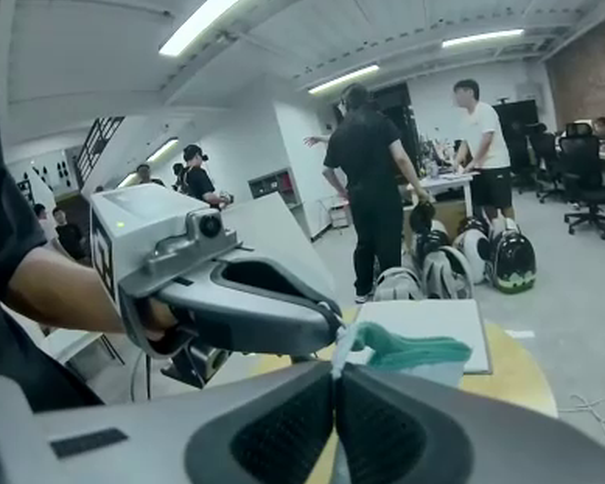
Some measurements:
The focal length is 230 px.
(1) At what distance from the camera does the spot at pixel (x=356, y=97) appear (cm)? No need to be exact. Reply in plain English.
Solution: The spot at pixel (x=356, y=97) sits about 141 cm away.
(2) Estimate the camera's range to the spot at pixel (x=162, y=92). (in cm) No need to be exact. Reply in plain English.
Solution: Depth: 278 cm.
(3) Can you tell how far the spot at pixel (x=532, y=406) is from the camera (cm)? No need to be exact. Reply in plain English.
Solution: It's 20 cm away.
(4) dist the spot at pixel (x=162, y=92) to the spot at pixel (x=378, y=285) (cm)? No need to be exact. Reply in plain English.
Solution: Roughly 367 cm.
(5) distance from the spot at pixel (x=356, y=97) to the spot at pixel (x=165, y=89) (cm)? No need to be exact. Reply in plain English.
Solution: They're about 284 cm apart.
